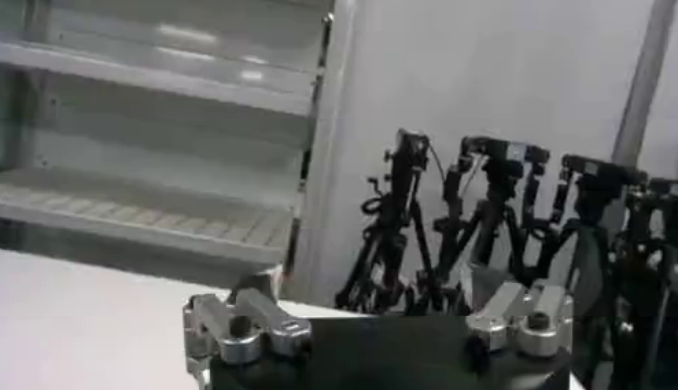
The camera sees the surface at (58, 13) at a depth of 1416 millimeters.
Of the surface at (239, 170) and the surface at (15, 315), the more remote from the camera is the surface at (239, 170).
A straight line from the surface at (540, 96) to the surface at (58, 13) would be 1592 millimeters long.
